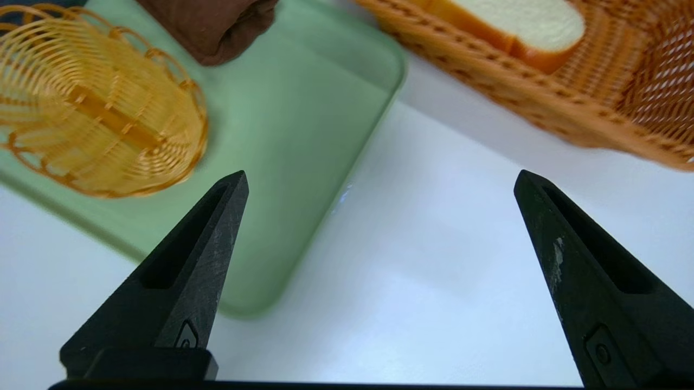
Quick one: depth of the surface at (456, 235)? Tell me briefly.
The depth of the surface at (456, 235) is 29.3 cm.

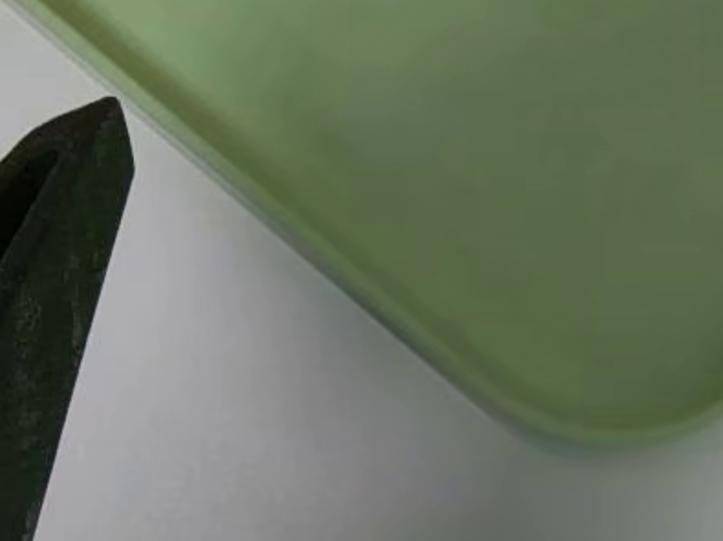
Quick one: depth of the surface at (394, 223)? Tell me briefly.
The depth of the surface at (394, 223) is 22.0 cm.

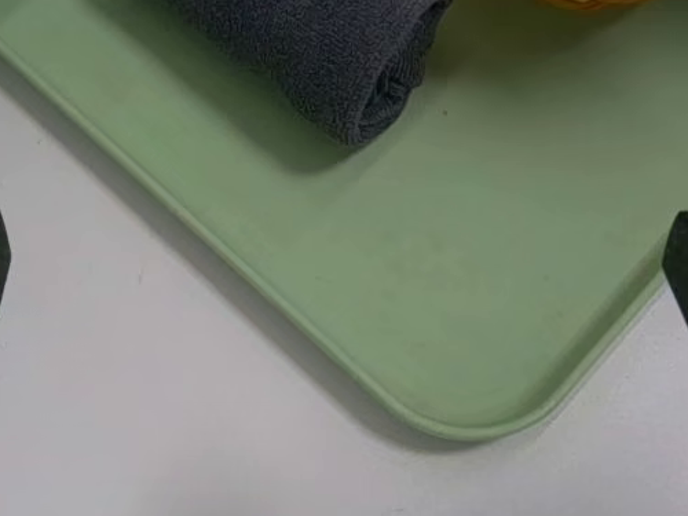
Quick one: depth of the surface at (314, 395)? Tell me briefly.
The depth of the surface at (314, 395) is 26.5 cm.

